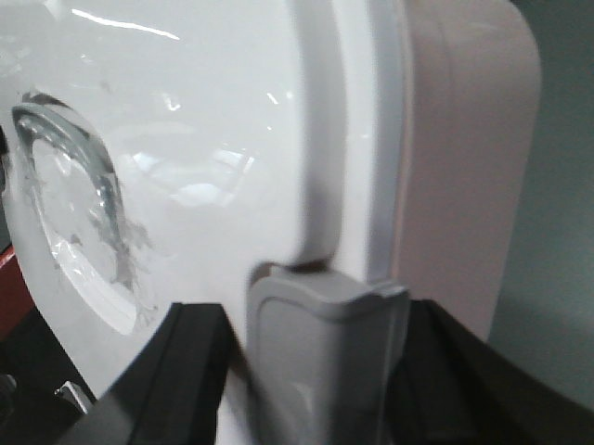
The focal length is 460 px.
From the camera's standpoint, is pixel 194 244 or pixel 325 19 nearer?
pixel 325 19

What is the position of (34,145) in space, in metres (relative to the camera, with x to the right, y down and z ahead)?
(-0.109, -0.026, 0.194)

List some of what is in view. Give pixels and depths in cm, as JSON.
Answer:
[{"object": "lid", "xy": [214, 121], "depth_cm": 10.2}]

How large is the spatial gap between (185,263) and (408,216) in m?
0.055

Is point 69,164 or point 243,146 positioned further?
point 69,164

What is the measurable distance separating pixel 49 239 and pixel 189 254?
185 millimetres

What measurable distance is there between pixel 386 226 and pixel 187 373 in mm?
46

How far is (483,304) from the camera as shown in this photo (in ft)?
0.429

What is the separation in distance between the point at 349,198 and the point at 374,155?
0.010 metres

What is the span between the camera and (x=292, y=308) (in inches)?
3.49

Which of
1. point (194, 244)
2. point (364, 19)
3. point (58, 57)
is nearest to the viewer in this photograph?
point (364, 19)

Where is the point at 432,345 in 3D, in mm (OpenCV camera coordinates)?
(27, 27, 91)

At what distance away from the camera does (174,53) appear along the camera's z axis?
105 millimetres

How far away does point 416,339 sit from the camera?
92mm

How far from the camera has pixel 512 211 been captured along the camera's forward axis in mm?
120

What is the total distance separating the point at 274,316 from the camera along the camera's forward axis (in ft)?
0.308

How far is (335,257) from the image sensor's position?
0.095 m

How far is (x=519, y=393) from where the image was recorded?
2.95 inches
